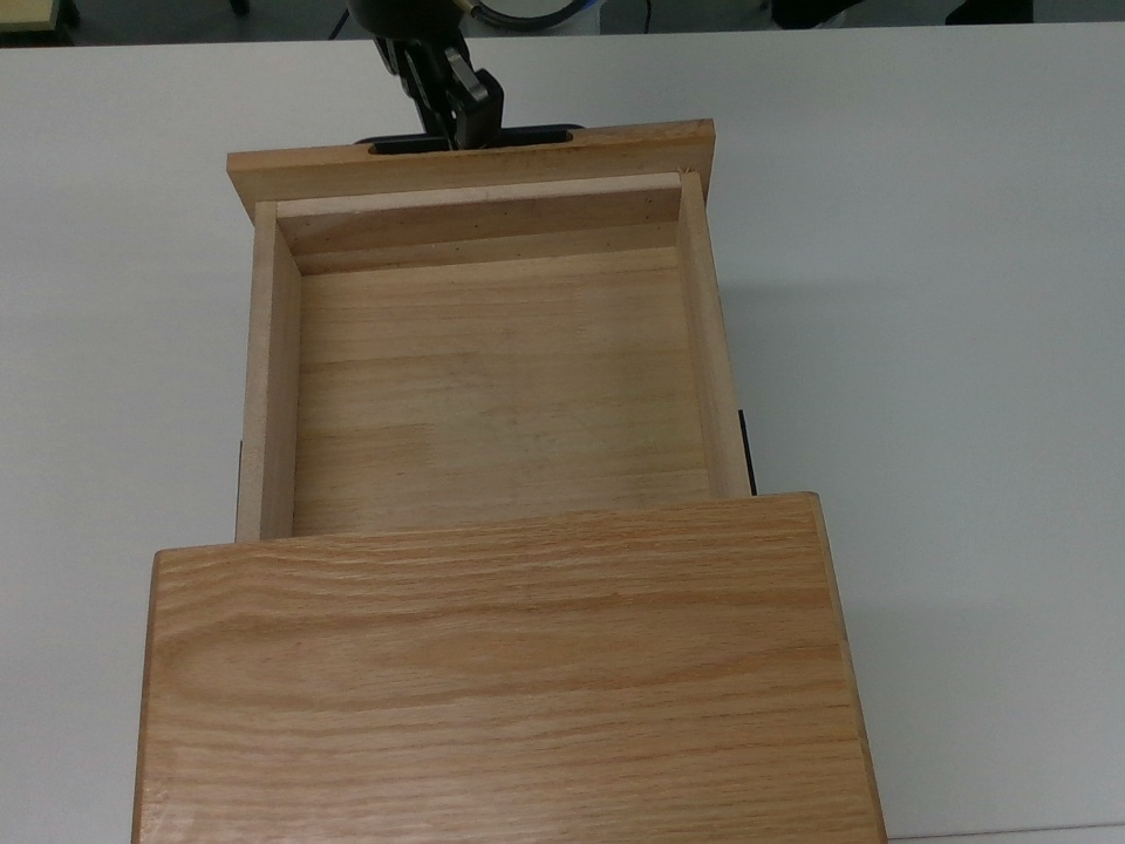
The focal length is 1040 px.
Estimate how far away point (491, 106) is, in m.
0.630
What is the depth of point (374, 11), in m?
0.581
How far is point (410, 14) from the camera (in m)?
0.582
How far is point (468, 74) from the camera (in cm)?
61.4
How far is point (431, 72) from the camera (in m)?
0.630
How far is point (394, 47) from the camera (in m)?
0.644
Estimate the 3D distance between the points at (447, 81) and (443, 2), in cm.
5.8
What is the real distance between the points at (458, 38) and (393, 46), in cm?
5.7
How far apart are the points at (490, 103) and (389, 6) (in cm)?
8.0
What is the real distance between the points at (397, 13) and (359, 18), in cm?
3.1
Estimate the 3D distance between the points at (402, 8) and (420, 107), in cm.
13.1
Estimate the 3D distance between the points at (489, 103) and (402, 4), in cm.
7.7
